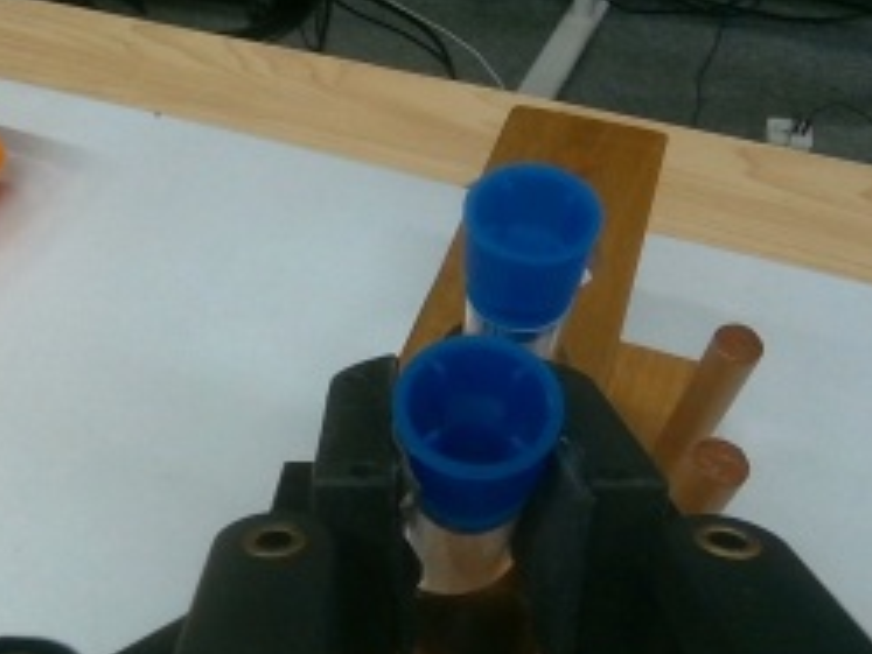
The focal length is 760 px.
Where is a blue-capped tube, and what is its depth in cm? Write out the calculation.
Pixel: (474, 424)
Edges: (407, 465), (544, 465)
Span in pixels = 544 - 407 = 137 px
Real span ~ 1.5 cm
Distance = focal length * real span / span in pixels = 760 * 1.5 / 137 = 8.3 cm
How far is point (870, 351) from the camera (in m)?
0.23
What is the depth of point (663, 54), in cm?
146.5
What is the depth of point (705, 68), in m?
1.43
